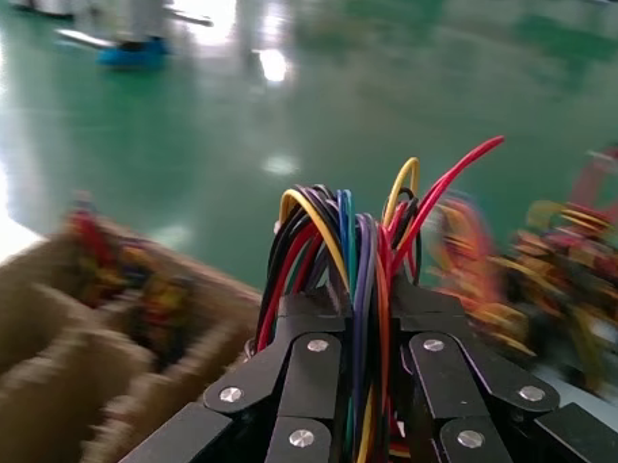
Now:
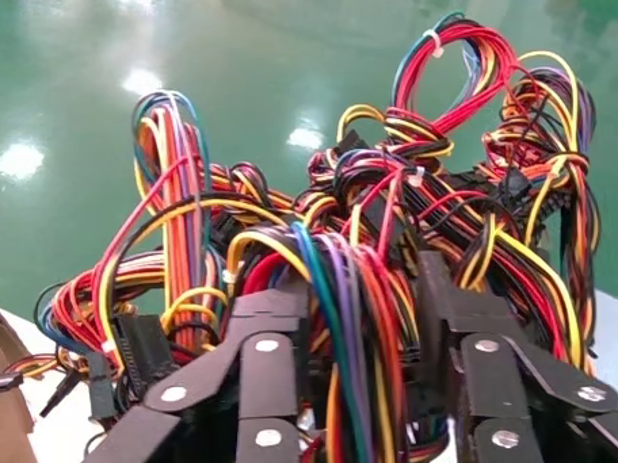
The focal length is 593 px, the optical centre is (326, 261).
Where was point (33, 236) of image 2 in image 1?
hidden
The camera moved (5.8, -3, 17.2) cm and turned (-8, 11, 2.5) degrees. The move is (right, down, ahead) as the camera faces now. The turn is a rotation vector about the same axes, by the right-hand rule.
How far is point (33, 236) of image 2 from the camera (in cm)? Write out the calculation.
In image 1: hidden, so can't triangulate
Estimated depth ~ 154.4 cm
